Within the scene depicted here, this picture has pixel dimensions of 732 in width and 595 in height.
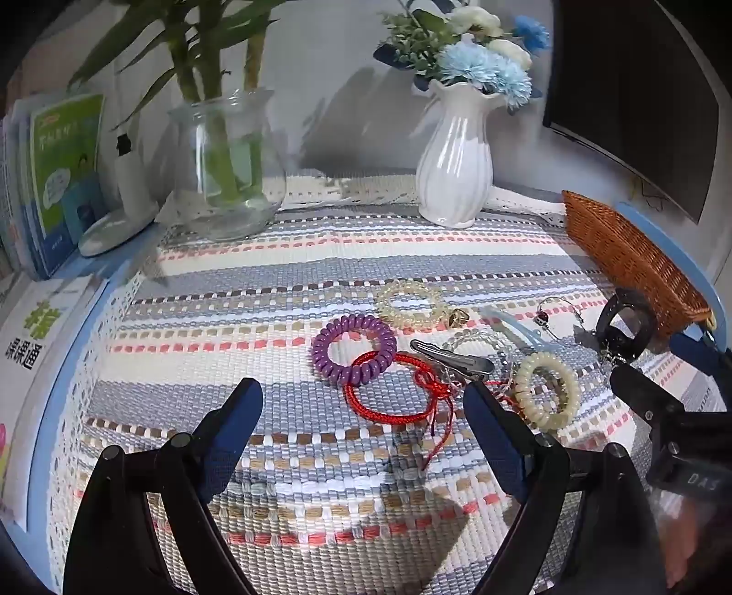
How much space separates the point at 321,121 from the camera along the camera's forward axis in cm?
35.1

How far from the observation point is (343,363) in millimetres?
170

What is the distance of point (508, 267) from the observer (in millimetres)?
264

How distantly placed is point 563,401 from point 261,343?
0.212 meters

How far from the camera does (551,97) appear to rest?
0.250 metres

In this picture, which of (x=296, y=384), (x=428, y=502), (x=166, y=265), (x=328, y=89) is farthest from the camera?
(x=328, y=89)

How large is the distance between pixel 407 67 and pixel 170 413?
363 mm

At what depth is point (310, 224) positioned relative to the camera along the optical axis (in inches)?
11.83

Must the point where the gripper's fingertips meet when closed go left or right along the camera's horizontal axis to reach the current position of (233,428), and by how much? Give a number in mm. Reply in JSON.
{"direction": "left", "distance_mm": 43}

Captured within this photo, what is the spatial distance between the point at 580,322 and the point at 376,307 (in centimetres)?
19.8

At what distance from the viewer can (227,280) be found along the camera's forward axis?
223 millimetres

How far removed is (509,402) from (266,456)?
5.71 inches

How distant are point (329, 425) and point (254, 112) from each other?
27.2 cm

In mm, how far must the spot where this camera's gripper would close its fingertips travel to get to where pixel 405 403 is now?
39

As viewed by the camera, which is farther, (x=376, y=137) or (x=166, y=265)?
(x=376, y=137)

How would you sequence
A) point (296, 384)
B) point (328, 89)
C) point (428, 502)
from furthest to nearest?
point (328, 89), point (296, 384), point (428, 502)

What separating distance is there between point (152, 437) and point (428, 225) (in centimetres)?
33.3

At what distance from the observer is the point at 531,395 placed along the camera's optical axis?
0.476 ft

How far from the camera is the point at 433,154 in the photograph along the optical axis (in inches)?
10.59

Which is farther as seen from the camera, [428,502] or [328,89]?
[328,89]

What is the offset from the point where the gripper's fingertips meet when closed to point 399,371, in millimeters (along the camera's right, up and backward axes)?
(22, -7, -38)

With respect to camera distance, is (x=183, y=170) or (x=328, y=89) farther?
(x=328, y=89)

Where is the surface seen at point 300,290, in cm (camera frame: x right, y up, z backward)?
(-5.0, 1.1, -21.8)

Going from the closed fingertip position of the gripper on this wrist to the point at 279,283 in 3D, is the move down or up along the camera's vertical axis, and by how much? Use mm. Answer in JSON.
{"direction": "up", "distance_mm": 51}

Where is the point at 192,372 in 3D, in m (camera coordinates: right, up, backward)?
(-0.111, -0.044, -0.153)

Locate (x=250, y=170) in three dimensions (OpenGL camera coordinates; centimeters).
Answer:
(-11.9, 14.0, -25.3)

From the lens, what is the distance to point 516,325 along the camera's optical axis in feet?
0.666
